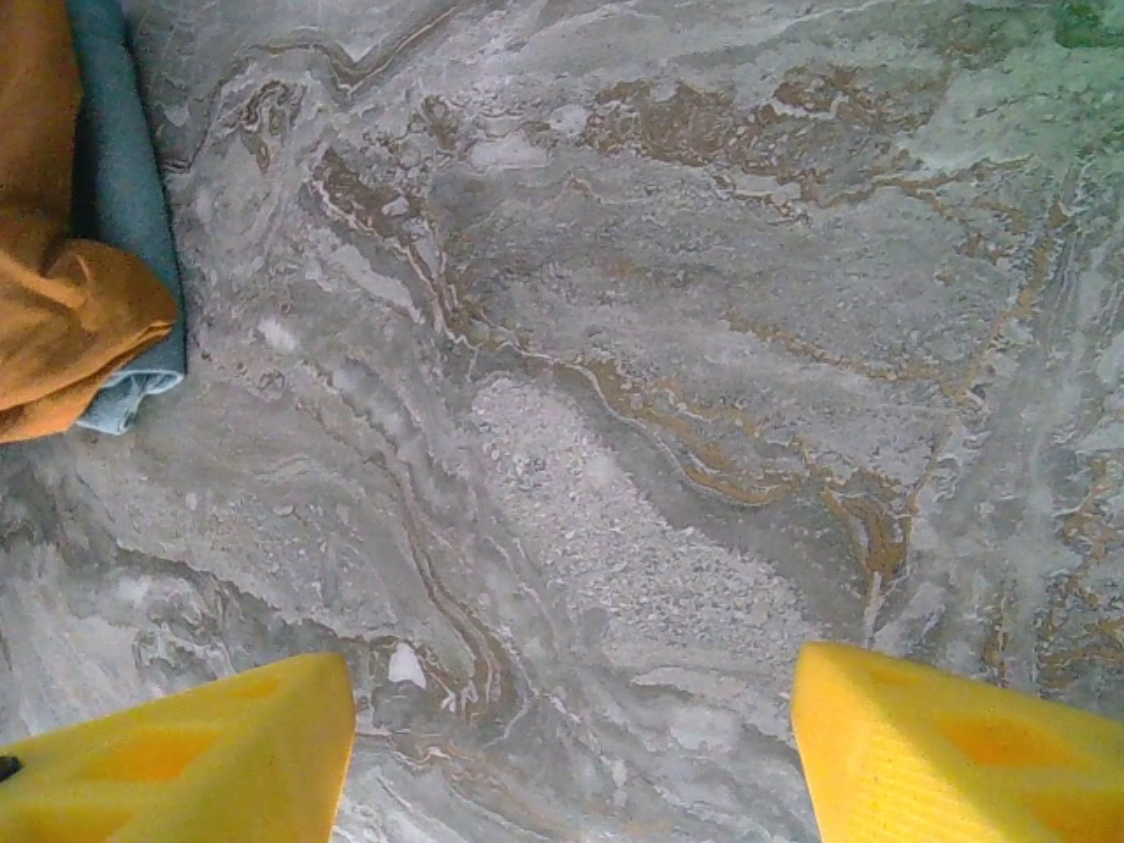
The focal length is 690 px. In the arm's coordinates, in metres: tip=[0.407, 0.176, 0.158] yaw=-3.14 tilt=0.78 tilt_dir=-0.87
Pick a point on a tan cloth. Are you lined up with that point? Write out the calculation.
Tan cloth: pixel (83, 306)
Spot straight below the gripper: (813, 584)
Gap right in the picture ≈ -0.350 m
Gap up in the picture ≈ 0.136 m
Picture right, in the arm's axes = (cos(yaw), sin(yaw)) = (cos(-3.14), sin(-3.14)) = (-1.000, -0.002)
Picture up, in the arm's axes = (-sin(yaw), cos(yaw)) = (0.002, -1.000)
Move = gap right × picture right + gap up × picture up = -0.350 × (-1.000, -0.002) + 0.136 × (0.002, -1.000) = (0.350, -0.135) m
Target = tip + move = (0.407, 0.176) + (0.350, -0.135) = (0.757, 0.041) m
Length of the move = √(0.350² + (-0.135)²) = 0.375 m
Lined up (within 0.02 m)? 0.375 ≥ 0.02, so no
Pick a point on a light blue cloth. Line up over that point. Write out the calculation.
Light blue cloth: pixel (118, 194)
Spot straight below the gripper: (813, 584)
Gap right in the picture ≈ -0.367 m
Gap up in the picture ≈ 0.212 m
Picture right, in the arm's axes = (cos(yaw), sin(yaw)) = (cos(-3.14), sin(-3.14)) = (-1.000, -0.002)
Picture up, in the arm's axes = (-sin(yaw), cos(yaw)) = (0.002, -1.000)
Move = gap right × picture right + gap up × picture up = -0.367 × (-1.000, -0.002) + 0.212 × (0.002, -1.000) = (0.367, -0.211) m
Target = tip + move = (0.407, 0.176) + (0.367, -0.211) = (0.774, -0.035) m
Length of the move = √(0.367² + (-0.211)²) = 0.423 m
Lined up before moving (within 0.02 m)? 0.423 ≥ 0.02, so no
